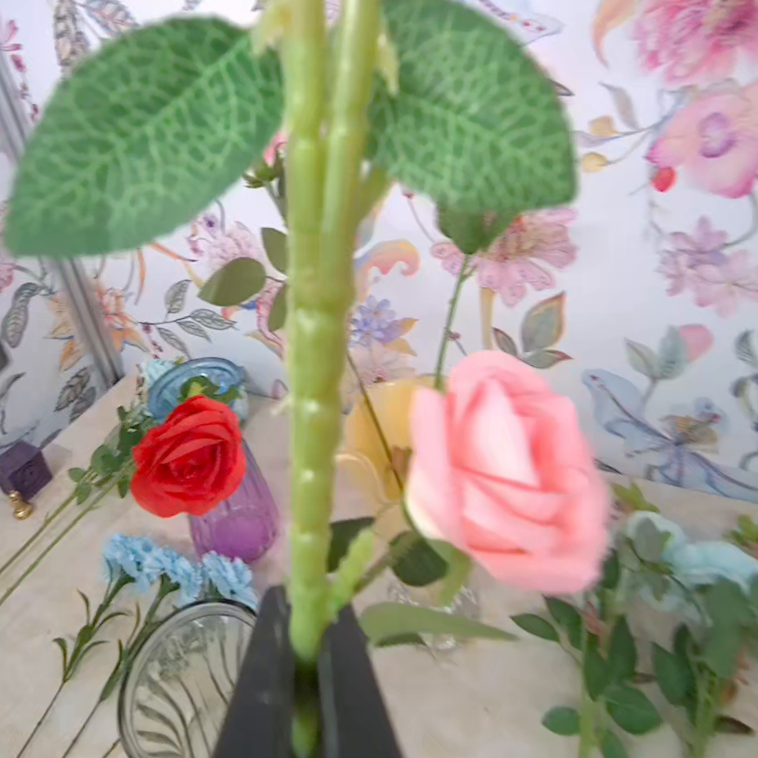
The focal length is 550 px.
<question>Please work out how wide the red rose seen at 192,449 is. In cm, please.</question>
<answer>About 8.4 centimetres.</answer>
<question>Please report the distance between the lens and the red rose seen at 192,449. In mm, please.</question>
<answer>About 363 millimetres.</answer>
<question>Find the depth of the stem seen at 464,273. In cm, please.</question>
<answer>About 62.0 centimetres.</answer>
